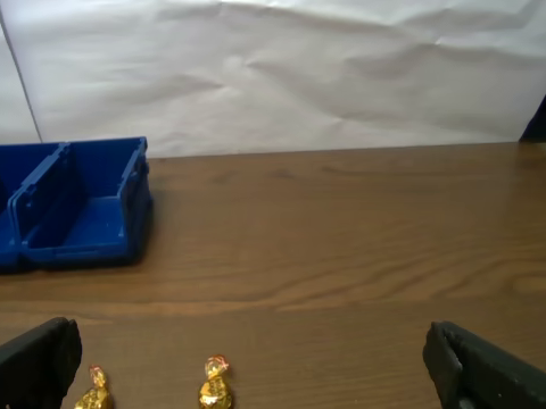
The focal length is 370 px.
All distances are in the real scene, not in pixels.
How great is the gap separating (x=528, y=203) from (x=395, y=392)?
14.00 inches

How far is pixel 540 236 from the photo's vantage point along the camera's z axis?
423mm

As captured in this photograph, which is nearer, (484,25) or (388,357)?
(388,357)

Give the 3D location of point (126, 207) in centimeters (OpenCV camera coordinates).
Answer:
(-14.2, 0.3, 35.6)

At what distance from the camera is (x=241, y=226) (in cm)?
43.4

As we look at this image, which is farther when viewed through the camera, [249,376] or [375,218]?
[375,218]

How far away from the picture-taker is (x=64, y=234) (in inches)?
15.96

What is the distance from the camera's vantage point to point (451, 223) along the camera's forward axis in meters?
0.446

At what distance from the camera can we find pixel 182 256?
387mm

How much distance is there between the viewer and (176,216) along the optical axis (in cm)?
45.2

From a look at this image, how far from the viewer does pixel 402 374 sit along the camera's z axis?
0.272 m

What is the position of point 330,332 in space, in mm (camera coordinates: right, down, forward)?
(47, 104, 304)

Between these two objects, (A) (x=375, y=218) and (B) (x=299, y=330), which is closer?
(B) (x=299, y=330)

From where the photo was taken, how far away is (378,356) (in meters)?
0.285

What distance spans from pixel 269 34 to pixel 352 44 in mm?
123

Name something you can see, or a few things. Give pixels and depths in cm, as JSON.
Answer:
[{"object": "creased white sheet", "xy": [281, 68], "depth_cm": 55.3}]

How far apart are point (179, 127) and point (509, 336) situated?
48.8cm

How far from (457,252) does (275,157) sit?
31.0 centimetres
